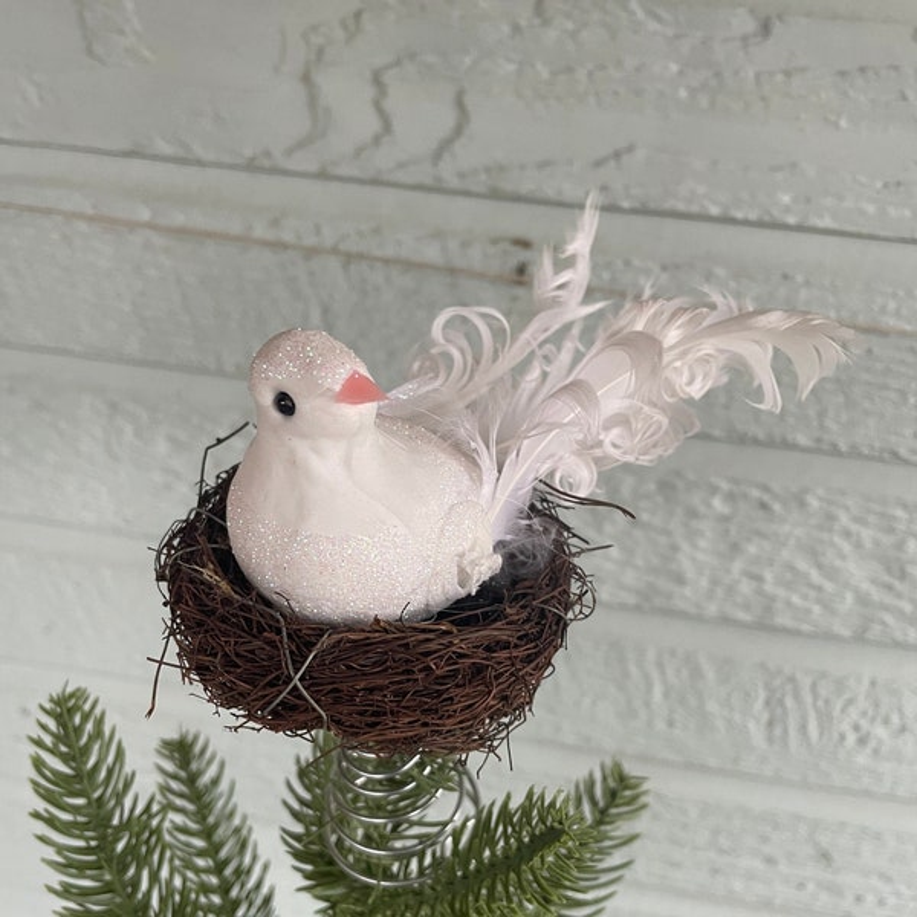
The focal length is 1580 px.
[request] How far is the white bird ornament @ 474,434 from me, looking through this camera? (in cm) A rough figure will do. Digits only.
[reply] 33
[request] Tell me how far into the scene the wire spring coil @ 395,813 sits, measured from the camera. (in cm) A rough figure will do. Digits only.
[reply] 38
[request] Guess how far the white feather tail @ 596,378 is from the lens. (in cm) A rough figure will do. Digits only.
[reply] 34
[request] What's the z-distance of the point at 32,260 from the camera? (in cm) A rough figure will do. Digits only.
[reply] 42
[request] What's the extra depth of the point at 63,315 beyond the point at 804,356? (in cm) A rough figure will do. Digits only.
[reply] 10
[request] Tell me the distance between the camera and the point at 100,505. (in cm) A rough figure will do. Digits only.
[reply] 46
